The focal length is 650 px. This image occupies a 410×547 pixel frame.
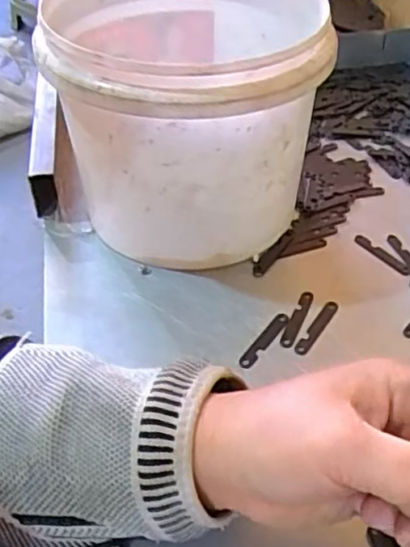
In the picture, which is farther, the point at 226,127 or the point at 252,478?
the point at 226,127

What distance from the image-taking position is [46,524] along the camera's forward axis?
293 millimetres

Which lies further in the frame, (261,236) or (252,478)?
(261,236)

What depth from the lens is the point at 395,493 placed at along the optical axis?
217 millimetres

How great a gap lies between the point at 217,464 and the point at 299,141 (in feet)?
0.81

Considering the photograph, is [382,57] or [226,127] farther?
[382,57]

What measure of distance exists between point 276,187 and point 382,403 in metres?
0.23

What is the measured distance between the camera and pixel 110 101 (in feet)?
1.21

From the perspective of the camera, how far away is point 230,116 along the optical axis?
0.37 m

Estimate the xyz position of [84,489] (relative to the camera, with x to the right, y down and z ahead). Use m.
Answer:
(-0.051, 0.092, 0.278)

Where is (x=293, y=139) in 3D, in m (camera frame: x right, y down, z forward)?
(0.058, -0.087, 0.425)

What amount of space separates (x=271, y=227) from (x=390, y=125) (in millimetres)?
212

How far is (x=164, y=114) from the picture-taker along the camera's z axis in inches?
14.39

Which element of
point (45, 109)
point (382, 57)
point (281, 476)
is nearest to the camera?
point (281, 476)

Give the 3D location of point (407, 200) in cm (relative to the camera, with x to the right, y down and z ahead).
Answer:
(16.5, -6.0, 52.3)

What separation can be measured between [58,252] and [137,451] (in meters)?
0.25

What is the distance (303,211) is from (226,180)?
0.12 m

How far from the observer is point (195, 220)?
0.43 metres

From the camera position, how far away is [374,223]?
498mm

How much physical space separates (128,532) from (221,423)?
2.67 inches

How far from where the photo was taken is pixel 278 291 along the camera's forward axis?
449mm

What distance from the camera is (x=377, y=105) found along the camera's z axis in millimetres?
626

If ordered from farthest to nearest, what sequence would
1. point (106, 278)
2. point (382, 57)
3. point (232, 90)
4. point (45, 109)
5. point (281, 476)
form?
point (382, 57) → point (45, 109) → point (106, 278) → point (232, 90) → point (281, 476)
